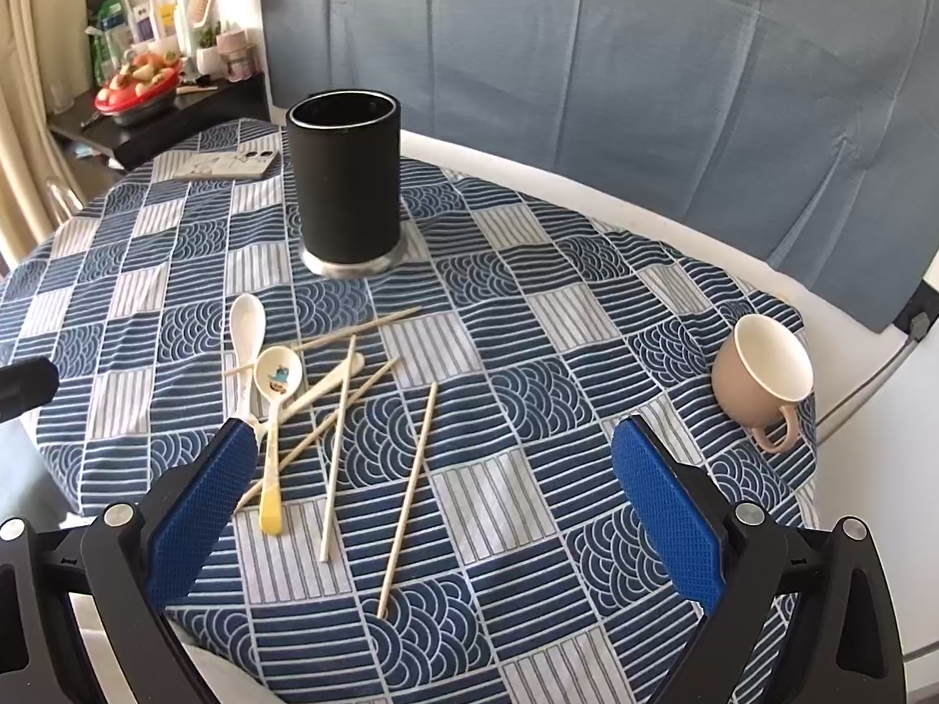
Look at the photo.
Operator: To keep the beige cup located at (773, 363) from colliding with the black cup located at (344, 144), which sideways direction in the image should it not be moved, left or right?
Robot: Left
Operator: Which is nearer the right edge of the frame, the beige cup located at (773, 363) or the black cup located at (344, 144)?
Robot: The beige cup
